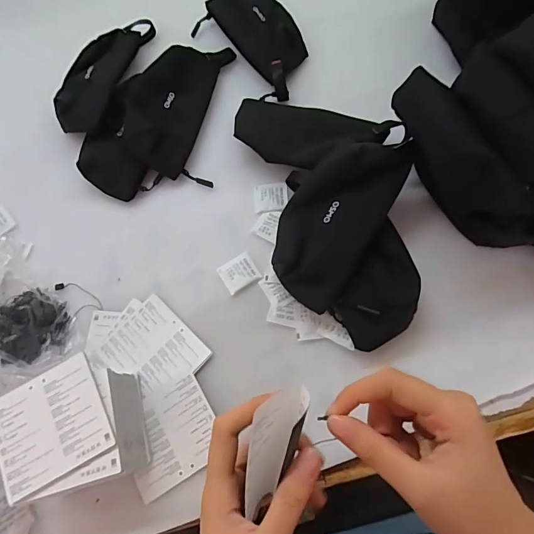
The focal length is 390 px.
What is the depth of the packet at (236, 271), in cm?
44.9
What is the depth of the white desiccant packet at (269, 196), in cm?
48.7
